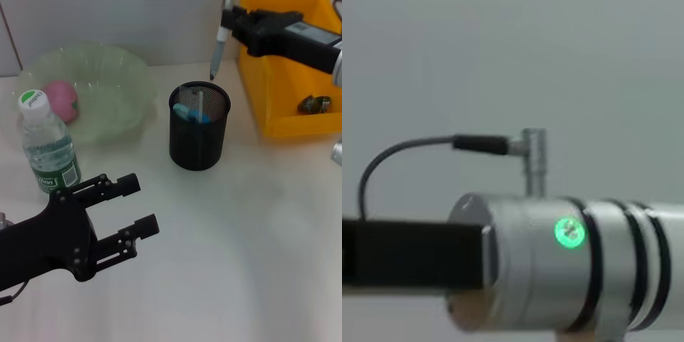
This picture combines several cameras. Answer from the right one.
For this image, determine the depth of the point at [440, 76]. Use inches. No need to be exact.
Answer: 34 in
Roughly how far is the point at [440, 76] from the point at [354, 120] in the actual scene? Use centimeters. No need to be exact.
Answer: 8 cm
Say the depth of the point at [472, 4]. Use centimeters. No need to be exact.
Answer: 87 cm
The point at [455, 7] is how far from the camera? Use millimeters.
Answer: 877 mm
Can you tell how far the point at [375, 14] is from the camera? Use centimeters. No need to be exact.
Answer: 89 cm
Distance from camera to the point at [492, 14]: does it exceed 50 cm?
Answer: yes
